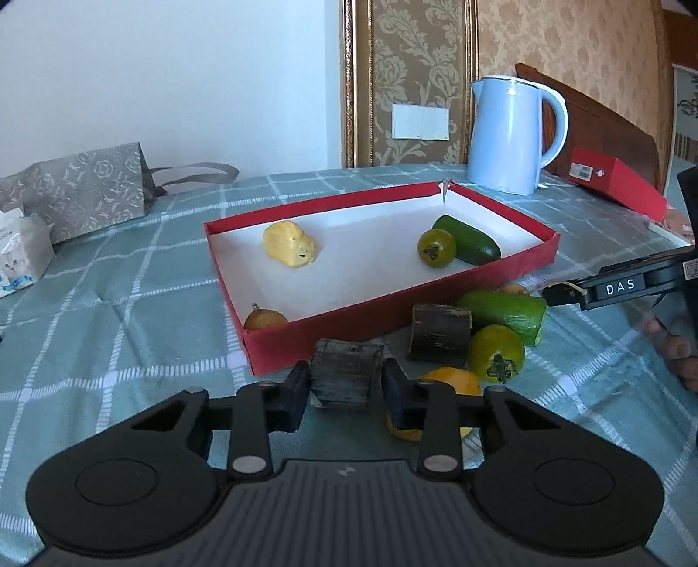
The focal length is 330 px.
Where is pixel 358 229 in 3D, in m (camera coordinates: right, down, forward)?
(0.014, -0.066, 0.352)

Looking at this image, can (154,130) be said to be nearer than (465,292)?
No

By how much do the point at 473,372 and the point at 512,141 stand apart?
21.14 inches

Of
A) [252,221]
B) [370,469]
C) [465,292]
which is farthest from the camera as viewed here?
[252,221]

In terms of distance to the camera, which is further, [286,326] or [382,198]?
[382,198]

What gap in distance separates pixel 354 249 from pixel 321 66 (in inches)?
24.74

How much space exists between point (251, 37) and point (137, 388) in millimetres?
772

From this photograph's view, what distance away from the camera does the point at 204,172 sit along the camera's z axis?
54.7 cm

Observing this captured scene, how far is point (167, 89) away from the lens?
22.01 inches

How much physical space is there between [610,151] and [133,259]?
179.4 cm

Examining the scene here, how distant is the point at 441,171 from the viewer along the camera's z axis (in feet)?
2.13

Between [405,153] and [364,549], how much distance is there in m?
0.84

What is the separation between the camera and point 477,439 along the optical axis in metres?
0.14

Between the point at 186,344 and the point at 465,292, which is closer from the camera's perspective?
the point at 186,344

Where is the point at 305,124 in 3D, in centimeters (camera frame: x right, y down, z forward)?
(-10.0, -41.2, 73.4)

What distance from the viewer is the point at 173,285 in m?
0.27

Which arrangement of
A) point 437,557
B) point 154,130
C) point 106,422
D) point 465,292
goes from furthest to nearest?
point 154,130
point 465,292
point 106,422
point 437,557

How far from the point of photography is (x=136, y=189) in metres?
0.40

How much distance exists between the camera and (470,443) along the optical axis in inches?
5.47

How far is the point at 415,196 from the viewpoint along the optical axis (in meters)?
0.41

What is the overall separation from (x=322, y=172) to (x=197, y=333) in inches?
19.23

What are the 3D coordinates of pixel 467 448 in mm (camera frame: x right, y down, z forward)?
(58, 76, 137)

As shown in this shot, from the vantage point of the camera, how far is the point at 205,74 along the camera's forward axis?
578 millimetres
